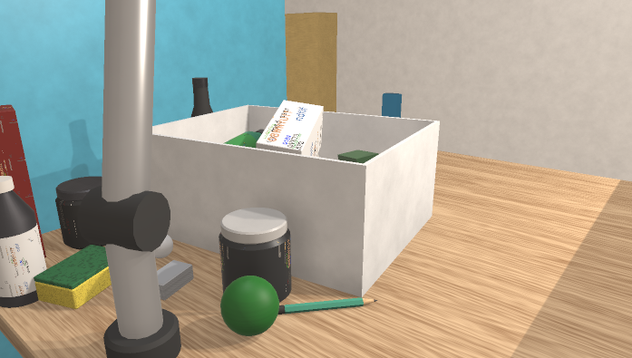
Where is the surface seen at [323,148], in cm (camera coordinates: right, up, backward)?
(1.4, 6.0, -87.4)

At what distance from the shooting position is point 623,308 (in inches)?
21.38

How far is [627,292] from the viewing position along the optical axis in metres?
0.577

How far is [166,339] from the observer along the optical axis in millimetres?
430

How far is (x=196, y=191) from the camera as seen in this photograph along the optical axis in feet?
2.157

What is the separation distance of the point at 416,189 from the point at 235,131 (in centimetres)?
39.9

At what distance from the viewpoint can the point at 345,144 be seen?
2.780 ft

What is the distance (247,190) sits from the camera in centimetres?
60.6

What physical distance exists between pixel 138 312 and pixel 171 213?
0.296 metres

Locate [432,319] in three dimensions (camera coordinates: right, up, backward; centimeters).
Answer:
(13.2, -16.0, -51.9)

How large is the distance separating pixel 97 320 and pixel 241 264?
181 millimetres

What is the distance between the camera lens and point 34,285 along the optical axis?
540 mm

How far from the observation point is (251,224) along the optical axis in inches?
20.59

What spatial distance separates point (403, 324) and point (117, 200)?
13.00 inches

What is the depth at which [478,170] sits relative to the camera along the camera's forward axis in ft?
3.505

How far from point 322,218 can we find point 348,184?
0.201 feet

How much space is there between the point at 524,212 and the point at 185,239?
0.592 m

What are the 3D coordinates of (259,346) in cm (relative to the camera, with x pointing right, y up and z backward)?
(-5.9, -17.6, -47.0)
